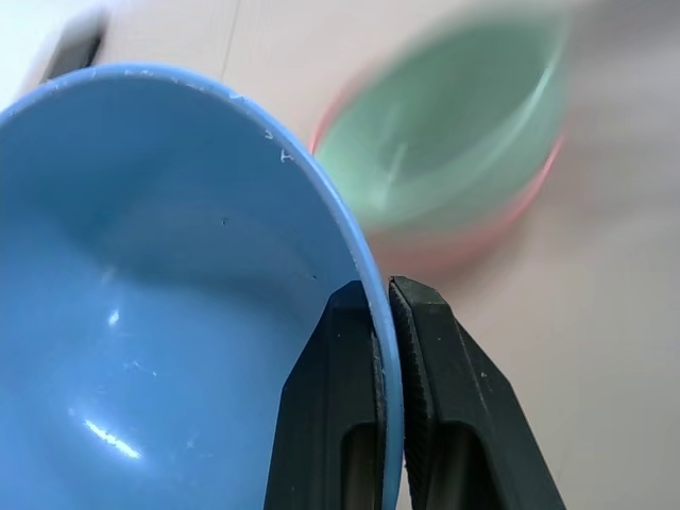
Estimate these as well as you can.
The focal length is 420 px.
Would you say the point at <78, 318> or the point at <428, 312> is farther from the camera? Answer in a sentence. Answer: Comparing the point at <78, 318> with the point at <428, 312>, the object at greater depth is the point at <78, 318>.
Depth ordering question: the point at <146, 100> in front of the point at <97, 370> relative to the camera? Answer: Yes
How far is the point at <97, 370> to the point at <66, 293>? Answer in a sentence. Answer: The direct distance between the point at <97, 370> and the point at <66, 293> works out to 27 mm.
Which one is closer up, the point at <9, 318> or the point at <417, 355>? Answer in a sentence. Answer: In this photo, of the point at <9, 318> and the point at <417, 355>, the one closer to the camera is the point at <417, 355>.
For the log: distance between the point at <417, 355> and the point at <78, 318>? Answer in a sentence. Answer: The distance separating the point at <417, 355> and the point at <78, 318> is roughly 123 mm.
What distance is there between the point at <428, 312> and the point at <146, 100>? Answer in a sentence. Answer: The distance separating the point at <428, 312> and the point at <146, 100> is roughly 71 mm.
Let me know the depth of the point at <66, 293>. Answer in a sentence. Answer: The distance between the lens and the point at <66, 293> is 136 mm.
